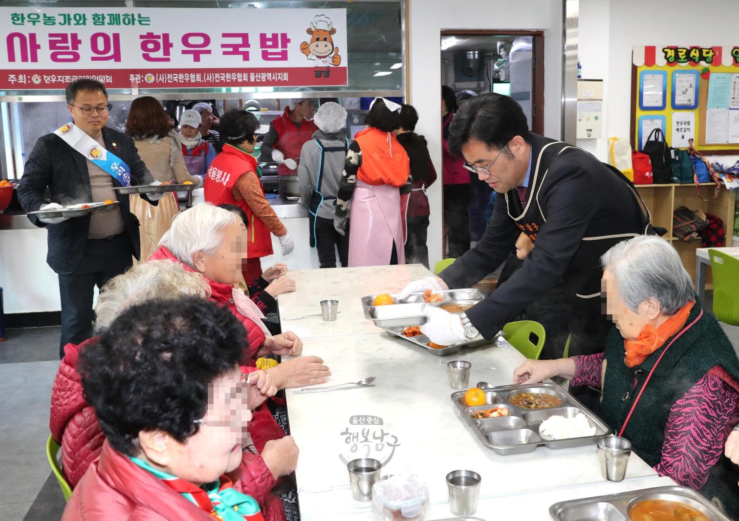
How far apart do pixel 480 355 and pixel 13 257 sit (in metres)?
4.37

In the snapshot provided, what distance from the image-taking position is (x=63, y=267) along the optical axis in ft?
11.4

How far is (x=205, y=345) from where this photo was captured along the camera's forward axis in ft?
3.49

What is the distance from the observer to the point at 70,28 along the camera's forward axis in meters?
5.01

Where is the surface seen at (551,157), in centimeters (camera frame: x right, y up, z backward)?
(62, 35, -221)

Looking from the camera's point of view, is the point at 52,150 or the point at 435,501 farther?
the point at 52,150

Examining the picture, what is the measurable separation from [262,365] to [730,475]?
1424 mm

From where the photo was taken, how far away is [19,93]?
505 cm

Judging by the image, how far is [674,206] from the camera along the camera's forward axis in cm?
609

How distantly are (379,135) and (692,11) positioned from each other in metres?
3.38

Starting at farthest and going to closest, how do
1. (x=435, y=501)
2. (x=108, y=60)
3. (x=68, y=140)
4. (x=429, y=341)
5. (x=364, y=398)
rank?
(x=108, y=60), (x=68, y=140), (x=429, y=341), (x=364, y=398), (x=435, y=501)

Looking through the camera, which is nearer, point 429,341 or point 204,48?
point 429,341

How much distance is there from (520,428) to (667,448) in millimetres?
359

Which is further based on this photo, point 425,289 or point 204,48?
point 204,48

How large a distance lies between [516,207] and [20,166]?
4.56m

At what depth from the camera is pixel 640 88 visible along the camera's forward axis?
19.1 ft

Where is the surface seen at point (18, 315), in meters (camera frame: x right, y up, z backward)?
(-2.85, -0.45, -5.31)

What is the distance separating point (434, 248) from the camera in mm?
5660

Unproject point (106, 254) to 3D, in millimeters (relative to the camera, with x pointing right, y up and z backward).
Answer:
(-1447, 32, -3600)

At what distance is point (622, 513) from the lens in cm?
123

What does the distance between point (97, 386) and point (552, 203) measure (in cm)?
157

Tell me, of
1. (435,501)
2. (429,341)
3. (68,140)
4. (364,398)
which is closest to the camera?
(435,501)

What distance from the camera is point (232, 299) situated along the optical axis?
231 cm
